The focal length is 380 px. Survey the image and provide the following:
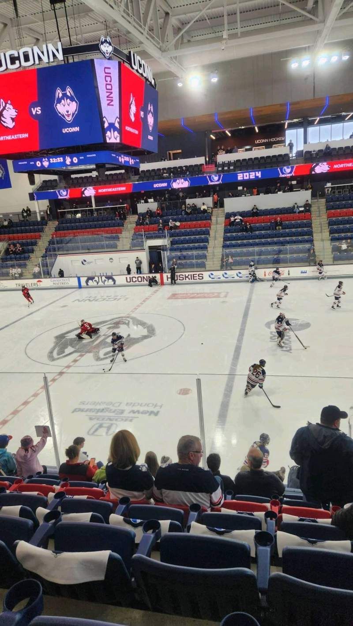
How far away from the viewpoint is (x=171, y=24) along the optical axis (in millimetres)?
19250

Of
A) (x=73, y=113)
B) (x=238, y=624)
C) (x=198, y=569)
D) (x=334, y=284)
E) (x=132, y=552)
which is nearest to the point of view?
(x=238, y=624)

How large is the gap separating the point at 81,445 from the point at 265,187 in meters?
29.6

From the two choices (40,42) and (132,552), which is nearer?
(132,552)

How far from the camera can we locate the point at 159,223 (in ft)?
97.4

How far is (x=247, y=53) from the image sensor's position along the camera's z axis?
2081cm

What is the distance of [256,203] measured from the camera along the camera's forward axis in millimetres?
30047

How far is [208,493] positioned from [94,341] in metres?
10.7

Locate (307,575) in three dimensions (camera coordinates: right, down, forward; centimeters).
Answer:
(70, 139, 204)

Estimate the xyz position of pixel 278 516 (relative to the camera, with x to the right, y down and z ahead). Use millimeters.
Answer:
(769, 1536, 2887)

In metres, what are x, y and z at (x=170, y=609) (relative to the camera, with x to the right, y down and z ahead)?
(-0.03, 1.68, 2.18)

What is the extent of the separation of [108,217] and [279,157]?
14.6m

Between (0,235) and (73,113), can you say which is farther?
(0,235)

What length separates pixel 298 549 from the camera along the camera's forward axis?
79.4 inches

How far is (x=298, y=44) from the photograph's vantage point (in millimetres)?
19766

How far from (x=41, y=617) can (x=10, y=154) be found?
35.8 feet

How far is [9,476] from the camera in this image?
4.97m

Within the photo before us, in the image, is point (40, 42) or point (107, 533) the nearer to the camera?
point (107, 533)

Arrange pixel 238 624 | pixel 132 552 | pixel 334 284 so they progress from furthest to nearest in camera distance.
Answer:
pixel 334 284 > pixel 132 552 > pixel 238 624

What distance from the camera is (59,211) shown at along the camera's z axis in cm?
3522

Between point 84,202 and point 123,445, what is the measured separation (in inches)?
1420

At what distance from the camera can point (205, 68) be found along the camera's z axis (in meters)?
24.7

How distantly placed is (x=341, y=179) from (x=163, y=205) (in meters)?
14.5
